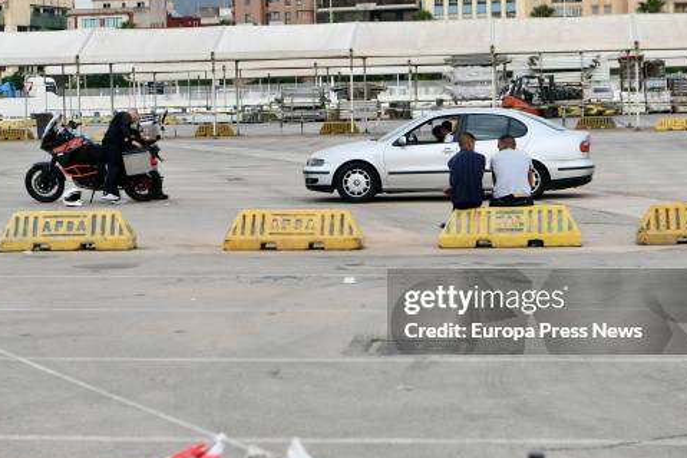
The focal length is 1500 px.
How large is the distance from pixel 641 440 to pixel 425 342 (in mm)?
3392

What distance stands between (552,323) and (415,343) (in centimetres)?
141

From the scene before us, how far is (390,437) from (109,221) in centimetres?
1099

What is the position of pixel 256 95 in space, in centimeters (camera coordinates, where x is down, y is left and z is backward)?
(-676, 443, -7592)

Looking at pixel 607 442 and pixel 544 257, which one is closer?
pixel 607 442

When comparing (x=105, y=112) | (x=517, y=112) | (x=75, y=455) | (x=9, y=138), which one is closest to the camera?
(x=75, y=455)

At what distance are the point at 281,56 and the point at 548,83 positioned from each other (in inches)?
581

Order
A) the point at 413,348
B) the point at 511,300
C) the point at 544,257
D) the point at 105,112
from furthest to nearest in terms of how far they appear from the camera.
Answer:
the point at 105,112 > the point at 544,257 > the point at 511,300 > the point at 413,348

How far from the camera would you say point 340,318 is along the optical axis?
12824 mm

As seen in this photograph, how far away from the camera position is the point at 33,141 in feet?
168

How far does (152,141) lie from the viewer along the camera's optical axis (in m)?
24.3

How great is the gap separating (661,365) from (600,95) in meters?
51.1

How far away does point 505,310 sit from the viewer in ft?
42.4

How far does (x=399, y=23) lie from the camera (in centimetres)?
5099

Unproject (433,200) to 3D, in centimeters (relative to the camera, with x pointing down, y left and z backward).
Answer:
(-47, -147, -2452)

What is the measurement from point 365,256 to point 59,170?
29.9ft

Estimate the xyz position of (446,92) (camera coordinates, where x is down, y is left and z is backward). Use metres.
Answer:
(-5.83, -4.42, -64.25)

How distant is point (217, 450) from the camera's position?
4.57 meters

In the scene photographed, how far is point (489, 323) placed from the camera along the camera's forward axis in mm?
12329

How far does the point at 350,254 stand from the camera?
17636 millimetres

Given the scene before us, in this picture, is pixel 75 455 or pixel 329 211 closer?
pixel 75 455

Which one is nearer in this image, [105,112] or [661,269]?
[661,269]

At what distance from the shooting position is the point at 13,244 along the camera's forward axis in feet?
61.1
